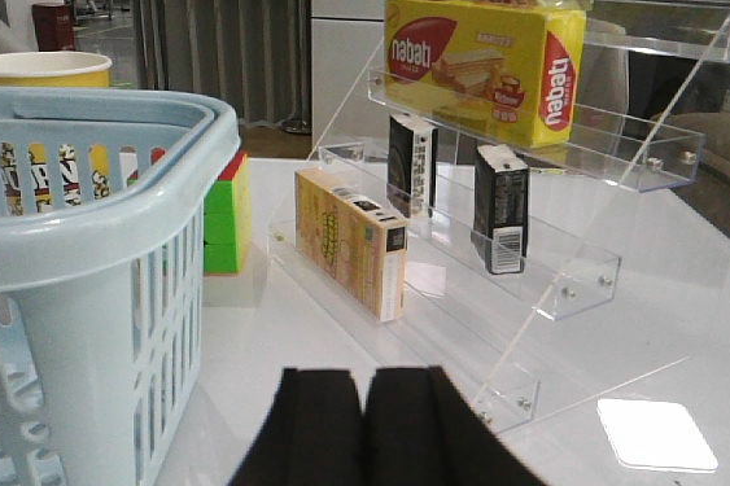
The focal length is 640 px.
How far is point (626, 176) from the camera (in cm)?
38.8
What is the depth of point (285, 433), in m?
0.09
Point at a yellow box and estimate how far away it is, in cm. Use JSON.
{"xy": [492, 69], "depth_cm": 46.7}
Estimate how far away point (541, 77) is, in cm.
43.0
